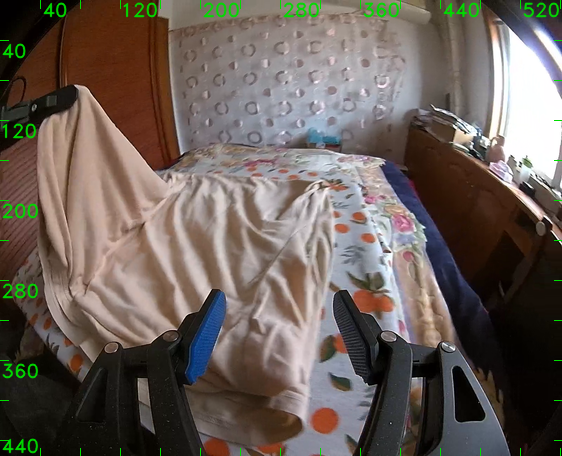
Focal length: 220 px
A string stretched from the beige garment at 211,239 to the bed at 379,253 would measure 19 centimeters.
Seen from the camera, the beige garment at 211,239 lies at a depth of 23 centimeters.
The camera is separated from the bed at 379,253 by 23 centimeters.
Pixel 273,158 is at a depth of 125 centimeters.
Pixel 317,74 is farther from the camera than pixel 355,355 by 138 centimeters.
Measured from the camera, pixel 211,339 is 9 centimeters away.
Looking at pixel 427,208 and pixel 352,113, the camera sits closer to pixel 427,208.
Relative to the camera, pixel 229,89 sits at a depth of 163 centimeters.
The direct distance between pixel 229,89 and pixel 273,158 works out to 106 centimeters.
